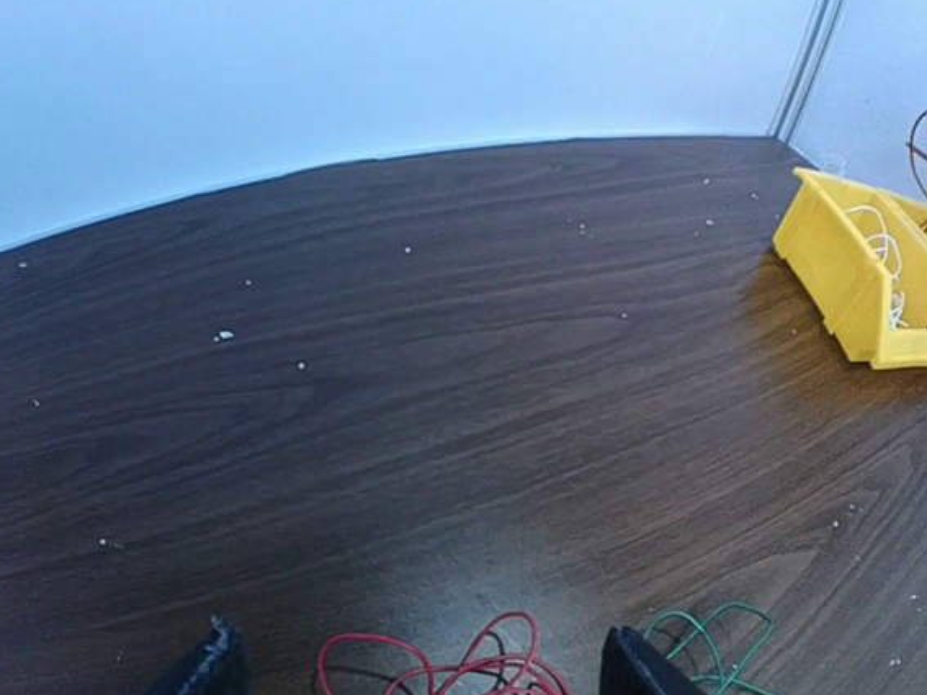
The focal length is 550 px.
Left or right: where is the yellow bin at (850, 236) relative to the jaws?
Right.
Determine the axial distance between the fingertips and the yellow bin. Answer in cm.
27.0 cm.
